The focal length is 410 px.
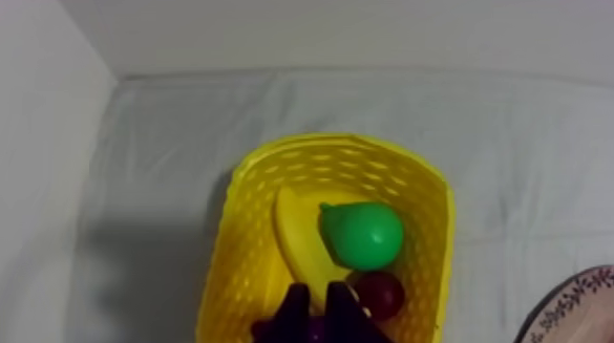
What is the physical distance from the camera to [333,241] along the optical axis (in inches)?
15.31

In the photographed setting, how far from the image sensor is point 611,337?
0.340m

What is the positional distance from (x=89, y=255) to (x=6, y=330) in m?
0.150

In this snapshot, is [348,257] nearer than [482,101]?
Yes

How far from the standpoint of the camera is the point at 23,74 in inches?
14.00

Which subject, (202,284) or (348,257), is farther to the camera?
(202,284)

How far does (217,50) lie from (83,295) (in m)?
0.346

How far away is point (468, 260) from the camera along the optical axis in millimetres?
406

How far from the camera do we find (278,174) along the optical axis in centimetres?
38.3

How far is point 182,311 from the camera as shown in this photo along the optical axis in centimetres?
41.2

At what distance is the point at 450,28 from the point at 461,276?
0.906ft

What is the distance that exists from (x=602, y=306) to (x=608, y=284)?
27 millimetres

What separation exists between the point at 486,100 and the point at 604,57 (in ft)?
0.615

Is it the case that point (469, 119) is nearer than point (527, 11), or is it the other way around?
point (527, 11)

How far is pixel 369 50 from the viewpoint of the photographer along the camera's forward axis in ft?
1.554

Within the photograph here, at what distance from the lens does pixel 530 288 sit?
382mm

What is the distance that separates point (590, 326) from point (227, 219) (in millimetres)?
408

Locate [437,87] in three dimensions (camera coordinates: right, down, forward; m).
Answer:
(0.163, -0.106, 0.485)

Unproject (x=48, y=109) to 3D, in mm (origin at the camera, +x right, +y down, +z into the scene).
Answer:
(-302, -74, 402)

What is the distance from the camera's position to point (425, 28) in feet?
1.411

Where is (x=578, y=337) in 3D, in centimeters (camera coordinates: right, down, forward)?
(30.2, 18.2, 34.8)
